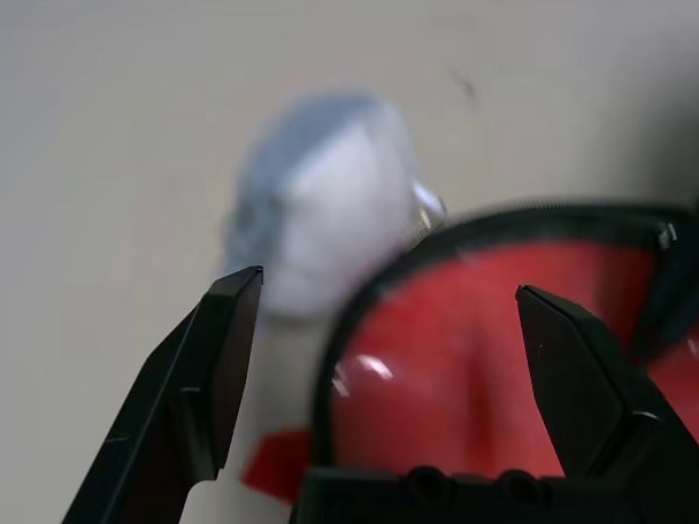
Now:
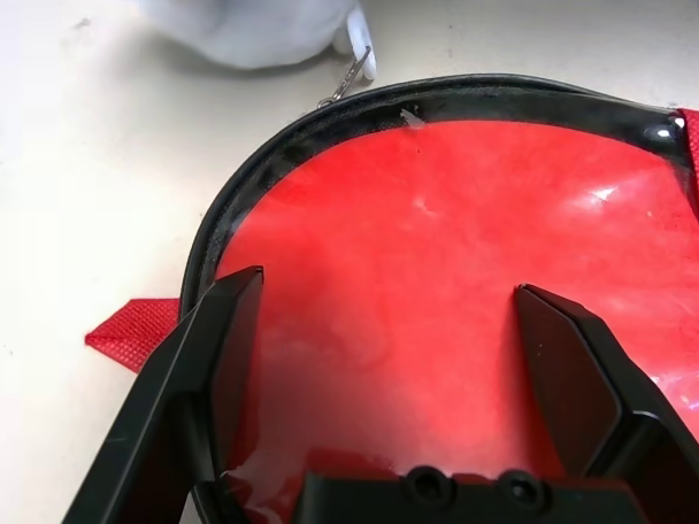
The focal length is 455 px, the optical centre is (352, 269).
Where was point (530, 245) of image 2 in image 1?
hidden
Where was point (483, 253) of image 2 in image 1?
hidden
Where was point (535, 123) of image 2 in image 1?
[591, 255]
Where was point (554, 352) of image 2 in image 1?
on the gripper
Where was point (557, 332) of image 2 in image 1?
on the gripper
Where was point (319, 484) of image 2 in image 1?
on the gripper
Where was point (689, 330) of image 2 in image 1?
out of view
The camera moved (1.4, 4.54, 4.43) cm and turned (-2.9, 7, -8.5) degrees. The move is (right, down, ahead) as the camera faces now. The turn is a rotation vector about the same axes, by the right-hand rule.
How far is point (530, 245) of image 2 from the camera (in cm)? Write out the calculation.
In image 1: hidden, so can't triangulate
Depth ≈ 13.3 cm
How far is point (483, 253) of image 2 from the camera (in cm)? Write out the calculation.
In image 1: hidden, so can't triangulate
Depth ≈ 13.2 cm
